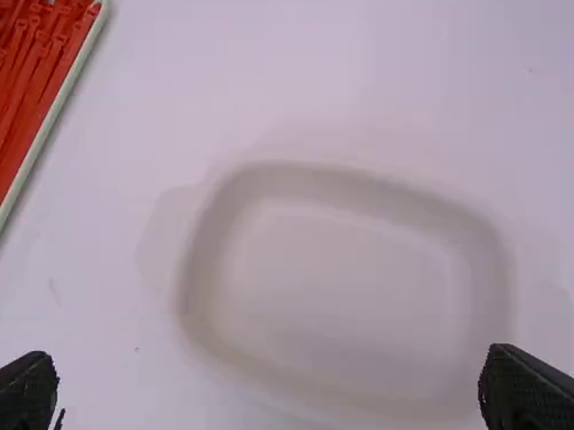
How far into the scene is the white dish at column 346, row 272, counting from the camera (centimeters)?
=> Roughly 29.0 centimeters
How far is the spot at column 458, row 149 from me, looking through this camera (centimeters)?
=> Roughly 32.2 centimeters
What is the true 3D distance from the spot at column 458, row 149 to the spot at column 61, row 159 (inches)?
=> Roughly 11.5 inches
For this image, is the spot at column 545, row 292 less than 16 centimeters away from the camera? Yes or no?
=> No
